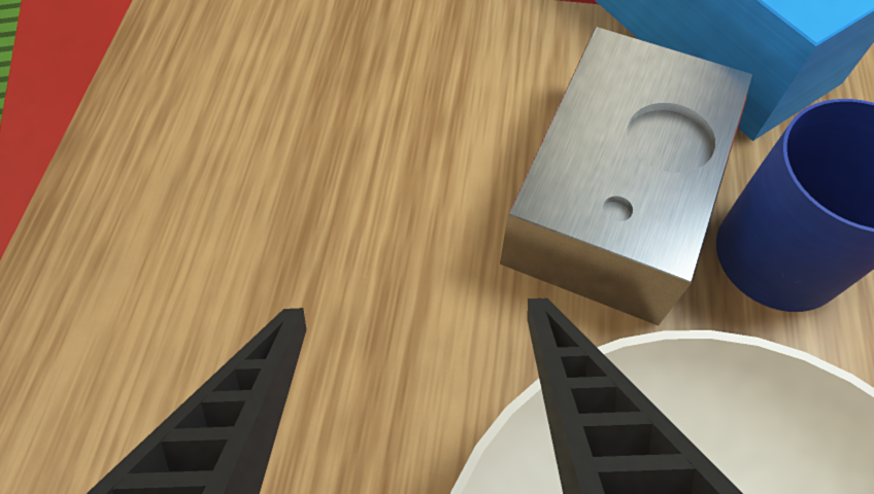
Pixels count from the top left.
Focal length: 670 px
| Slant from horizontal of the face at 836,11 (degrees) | 0 |
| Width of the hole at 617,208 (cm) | 1.2 |
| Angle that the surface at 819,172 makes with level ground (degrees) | 89 |
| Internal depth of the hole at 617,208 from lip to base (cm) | 0.4 |
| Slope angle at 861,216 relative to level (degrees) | 89 |
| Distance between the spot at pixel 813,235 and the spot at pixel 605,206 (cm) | 7.3 |
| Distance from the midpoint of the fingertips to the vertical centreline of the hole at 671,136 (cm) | 14.5 |
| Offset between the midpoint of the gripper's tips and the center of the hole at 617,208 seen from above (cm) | 10.3 |
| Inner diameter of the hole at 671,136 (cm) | 3.6 |
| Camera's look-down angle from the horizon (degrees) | 62 |
